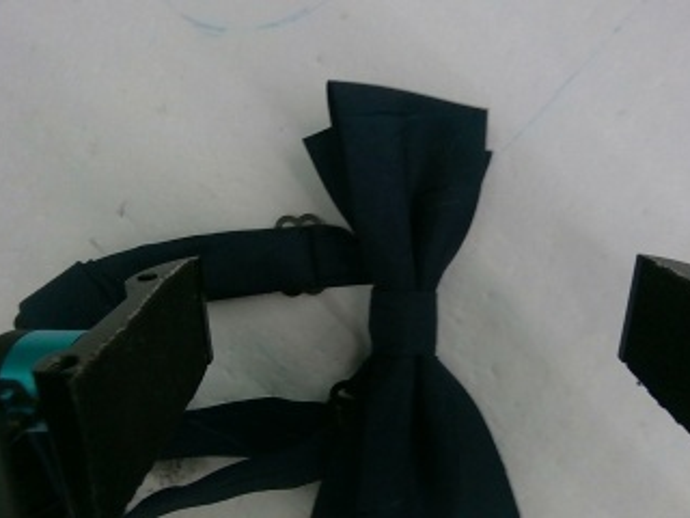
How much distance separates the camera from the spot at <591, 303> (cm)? Approximately 12.6 centimeters.
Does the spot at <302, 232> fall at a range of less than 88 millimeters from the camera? No
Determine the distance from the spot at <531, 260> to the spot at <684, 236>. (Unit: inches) Best guess: 1.8 inches.
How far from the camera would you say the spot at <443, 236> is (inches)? I'd estimate 4.1 inches.
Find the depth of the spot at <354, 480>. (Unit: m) About 0.096 meters from the camera.
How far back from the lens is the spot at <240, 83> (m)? Approximately 0.136 meters.
